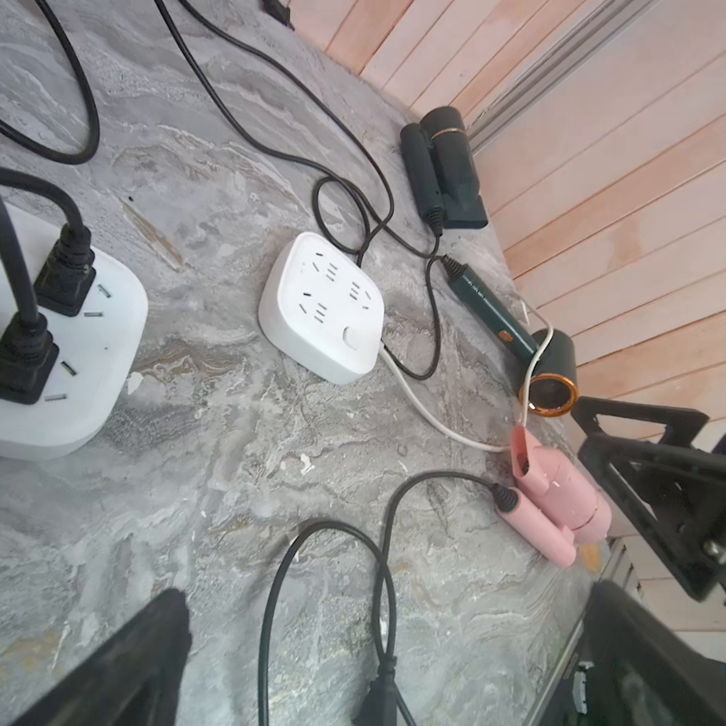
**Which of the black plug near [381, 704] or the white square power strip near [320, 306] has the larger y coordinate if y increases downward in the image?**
the black plug

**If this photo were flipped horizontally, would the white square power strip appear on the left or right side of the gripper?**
right

